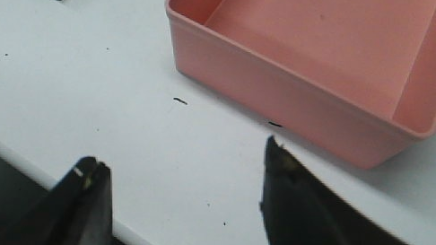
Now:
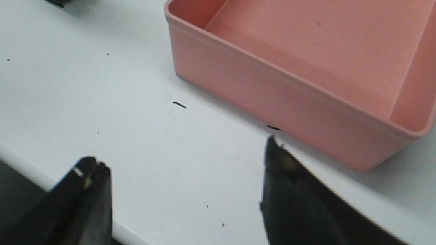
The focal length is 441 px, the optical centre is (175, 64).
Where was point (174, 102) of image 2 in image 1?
[175, 98]
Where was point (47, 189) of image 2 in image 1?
[47, 188]
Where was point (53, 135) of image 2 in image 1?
[52, 132]
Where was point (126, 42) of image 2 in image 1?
[125, 36]
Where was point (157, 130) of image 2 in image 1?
[157, 127]
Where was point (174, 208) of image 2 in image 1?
[175, 207]
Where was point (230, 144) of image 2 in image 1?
[231, 142]
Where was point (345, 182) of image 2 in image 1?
[348, 180]
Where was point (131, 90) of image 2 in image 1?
[131, 85]
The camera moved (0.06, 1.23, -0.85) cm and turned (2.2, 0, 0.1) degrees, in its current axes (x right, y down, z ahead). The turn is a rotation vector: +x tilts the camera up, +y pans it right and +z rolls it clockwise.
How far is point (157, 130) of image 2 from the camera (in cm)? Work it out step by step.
In image 1: (157, 127)
Lens distortion: small
Corrected for the turn = (157, 127) rotated by (-2.2, 0, -0.1) degrees = (157, 144)
Disparity in y = 144 - 130 = 14 px
Pixels from centre = 144 - 64 = 80 px
Depth = (focal length * move down - pixels from centre * move ahead) / disparity = (441 * 1.23 - 80 * (-0.85)) / 14 = (542.43 - (-68)) / 14 = 610.43 / 14 = 43.6 cm
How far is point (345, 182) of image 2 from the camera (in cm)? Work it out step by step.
In image 1: (348, 180)
Lens distortion: small
Corrected for the turn = (348, 180) rotated by (-2.2, 0, -0.1) degrees = (350, 198)
Disparity in y = 198 - 182 = 16 px
Pixels from centre = 198 - 64 = 134 px
Depth = (focal length * move down - pixels from centre * move ahead) / disparity = (441 * 1.23 - 134 * (-0.85)) / 16 = (542.43 - (-113.9)) / 16 = 656.33 / 16 = 41.0 cm
